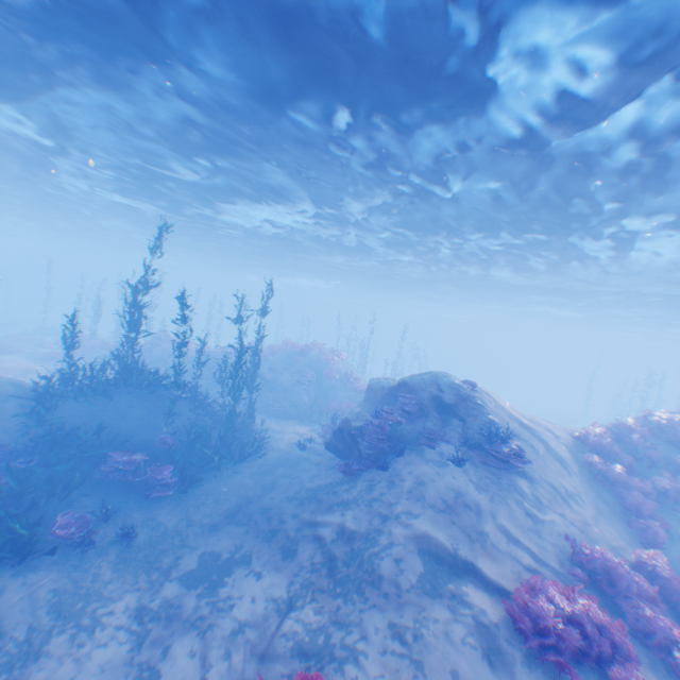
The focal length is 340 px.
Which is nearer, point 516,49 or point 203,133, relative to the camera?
point 516,49

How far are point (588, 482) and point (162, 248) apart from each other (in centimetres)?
1788

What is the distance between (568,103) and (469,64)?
3.07 metres

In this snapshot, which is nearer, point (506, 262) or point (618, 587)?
point (618, 587)

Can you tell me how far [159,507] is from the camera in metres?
10.2

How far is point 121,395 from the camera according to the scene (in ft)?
41.9

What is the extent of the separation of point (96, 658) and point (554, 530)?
10.8 meters

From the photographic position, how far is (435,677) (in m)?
5.74

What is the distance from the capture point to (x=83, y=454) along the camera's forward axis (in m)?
10.6

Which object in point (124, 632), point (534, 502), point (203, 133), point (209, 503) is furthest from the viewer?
point (203, 133)

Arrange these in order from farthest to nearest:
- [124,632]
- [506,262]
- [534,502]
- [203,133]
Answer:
1. [506,262]
2. [203,133]
3. [534,502]
4. [124,632]

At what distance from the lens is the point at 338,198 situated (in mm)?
18125

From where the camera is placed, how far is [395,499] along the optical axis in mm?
9328

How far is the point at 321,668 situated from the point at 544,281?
3014cm

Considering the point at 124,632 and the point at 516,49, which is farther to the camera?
the point at 516,49

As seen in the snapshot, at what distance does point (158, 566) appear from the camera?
27.6 feet

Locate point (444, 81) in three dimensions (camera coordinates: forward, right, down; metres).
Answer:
(9.07, 2.79, -6.90)

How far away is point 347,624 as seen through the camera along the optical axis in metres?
6.67

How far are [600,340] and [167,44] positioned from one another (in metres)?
80.6

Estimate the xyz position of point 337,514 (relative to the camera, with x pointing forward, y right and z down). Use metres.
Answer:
(9.33, -0.07, 4.80)

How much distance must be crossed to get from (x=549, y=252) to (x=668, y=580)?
17.7 m

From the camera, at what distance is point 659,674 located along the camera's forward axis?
21.1 feet

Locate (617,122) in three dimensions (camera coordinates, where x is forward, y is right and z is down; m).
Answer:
(9.51, 7.77, -6.08)
